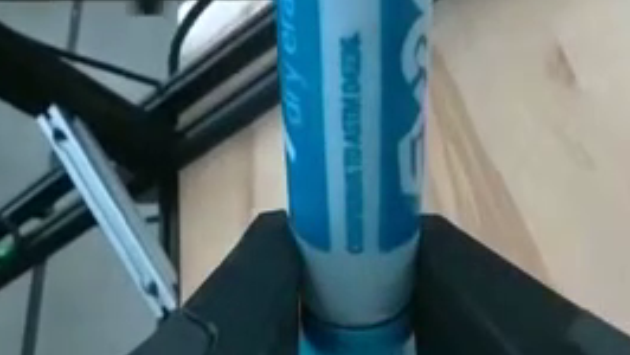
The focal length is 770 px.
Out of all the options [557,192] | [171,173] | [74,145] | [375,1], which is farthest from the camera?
[171,173]

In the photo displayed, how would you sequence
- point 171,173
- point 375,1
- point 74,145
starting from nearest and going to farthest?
1. point 375,1
2. point 74,145
3. point 171,173

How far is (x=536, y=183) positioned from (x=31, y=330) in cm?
200.8

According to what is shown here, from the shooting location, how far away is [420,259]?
96 millimetres

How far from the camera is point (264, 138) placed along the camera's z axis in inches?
20.04

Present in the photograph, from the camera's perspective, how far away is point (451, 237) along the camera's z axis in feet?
0.319

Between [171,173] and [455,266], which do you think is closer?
[455,266]

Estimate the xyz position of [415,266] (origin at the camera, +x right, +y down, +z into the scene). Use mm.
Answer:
(12, 11, 97)

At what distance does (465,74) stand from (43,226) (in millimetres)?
377

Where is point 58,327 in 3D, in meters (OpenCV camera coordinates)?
(-0.682, 0.395, 2.046)

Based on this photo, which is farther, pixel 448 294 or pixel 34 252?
pixel 34 252

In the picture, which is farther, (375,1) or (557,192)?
(557,192)

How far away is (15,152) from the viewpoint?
8.838 feet

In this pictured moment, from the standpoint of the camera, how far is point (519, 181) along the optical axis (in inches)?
14.56

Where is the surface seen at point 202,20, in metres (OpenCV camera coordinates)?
(-0.089, -0.125, 0.596)

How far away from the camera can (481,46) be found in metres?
0.419

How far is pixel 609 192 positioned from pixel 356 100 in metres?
0.285

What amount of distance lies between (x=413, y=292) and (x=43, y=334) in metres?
2.146

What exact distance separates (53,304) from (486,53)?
6.296ft

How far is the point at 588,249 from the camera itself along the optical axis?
0.334m

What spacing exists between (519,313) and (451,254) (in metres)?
0.017

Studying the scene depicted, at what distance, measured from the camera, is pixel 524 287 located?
82 mm

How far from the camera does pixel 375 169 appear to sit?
8.6cm
